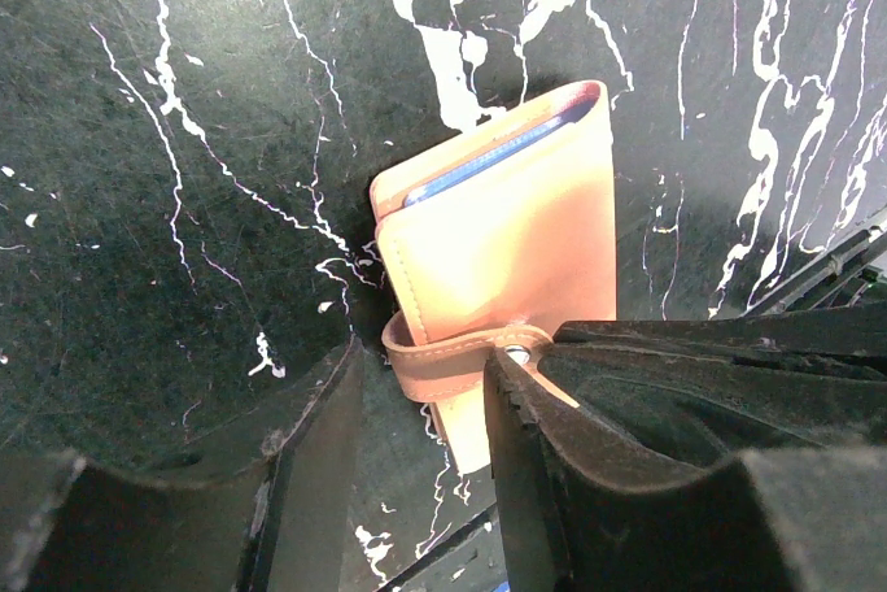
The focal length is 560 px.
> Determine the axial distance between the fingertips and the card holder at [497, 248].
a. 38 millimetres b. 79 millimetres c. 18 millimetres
c
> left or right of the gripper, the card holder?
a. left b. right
b
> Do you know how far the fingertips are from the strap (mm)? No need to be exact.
8 millimetres
